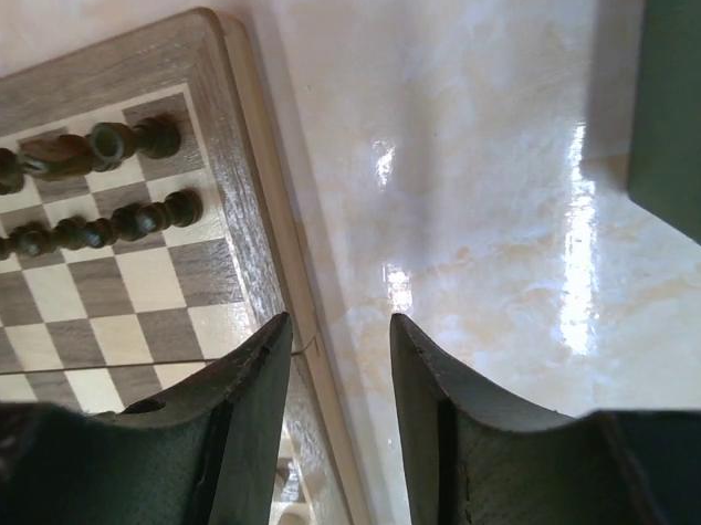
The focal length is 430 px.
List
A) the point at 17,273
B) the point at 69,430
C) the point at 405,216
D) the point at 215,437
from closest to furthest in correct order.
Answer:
the point at 69,430 < the point at 215,437 < the point at 405,216 < the point at 17,273

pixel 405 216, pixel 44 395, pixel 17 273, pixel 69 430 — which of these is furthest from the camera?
pixel 44 395

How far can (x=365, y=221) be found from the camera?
0.619 ft

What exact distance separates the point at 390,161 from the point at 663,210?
95 mm

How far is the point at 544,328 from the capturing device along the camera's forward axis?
0.608 feet

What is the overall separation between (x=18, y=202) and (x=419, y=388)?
20.8 centimetres

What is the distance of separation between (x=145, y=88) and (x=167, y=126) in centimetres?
1.7

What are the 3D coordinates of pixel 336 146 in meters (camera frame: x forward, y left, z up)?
(0.181, 0.006, 0.048)

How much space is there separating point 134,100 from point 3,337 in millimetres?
160

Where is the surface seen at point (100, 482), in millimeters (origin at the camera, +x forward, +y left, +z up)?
(39, 23, -20)

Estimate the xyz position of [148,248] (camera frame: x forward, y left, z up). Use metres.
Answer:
(0.190, 0.089, 0.006)

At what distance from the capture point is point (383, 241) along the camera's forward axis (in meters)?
0.190

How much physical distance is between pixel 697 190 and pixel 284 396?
0.412 ft

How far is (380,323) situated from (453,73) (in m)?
0.110

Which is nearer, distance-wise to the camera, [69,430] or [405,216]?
[69,430]

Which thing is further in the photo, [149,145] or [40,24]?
[40,24]

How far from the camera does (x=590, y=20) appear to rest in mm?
146

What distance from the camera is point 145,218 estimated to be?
160 mm

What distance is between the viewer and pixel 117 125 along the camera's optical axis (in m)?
0.147

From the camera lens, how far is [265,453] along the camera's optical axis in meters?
0.101

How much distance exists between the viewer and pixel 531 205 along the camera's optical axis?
6.69 inches

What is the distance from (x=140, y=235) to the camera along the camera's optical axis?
17.7 centimetres
